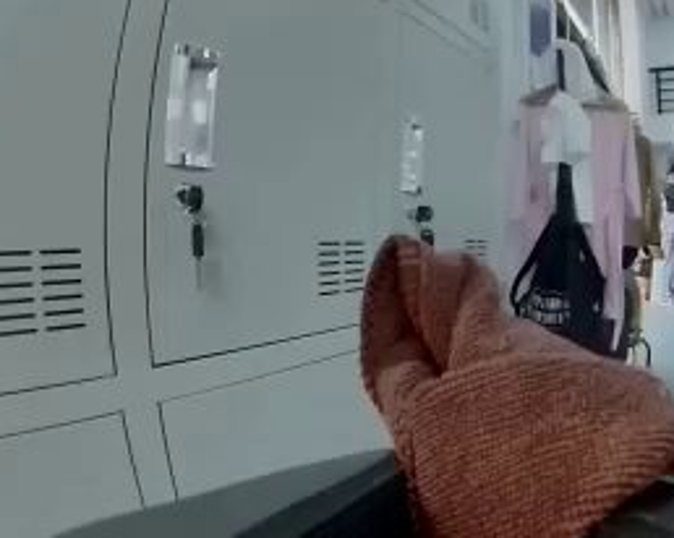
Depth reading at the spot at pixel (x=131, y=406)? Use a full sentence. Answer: From the lens, the spot at pixel (x=131, y=406) is about 32.4 centimeters away.
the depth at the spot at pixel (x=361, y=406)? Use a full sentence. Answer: The spot at pixel (x=361, y=406) is at a depth of 49.2 centimeters.
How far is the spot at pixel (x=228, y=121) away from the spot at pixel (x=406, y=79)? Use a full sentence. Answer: In the real scene, the spot at pixel (x=228, y=121) and the spot at pixel (x=406, y=79) are separated by 26.4 centimeters, point to point.
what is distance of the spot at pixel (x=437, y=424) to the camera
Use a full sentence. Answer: From where the picture was taken, the spot at pixel (x=437, y=424) is about 7.4 centimeters away.
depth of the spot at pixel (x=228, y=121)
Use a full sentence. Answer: The spot at pixel (x=228, y=121) appears at a camera distance of 35.9 centimeters.
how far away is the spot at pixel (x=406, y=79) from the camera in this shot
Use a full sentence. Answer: Looking through the camera, the spot at pixel (x=406, y=79) is about 49.6 centimeters away.
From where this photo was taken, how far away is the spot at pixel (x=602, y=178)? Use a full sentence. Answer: The camera is separated from the spot at pixel (x=602, y=178) by 123.5 centimeters.
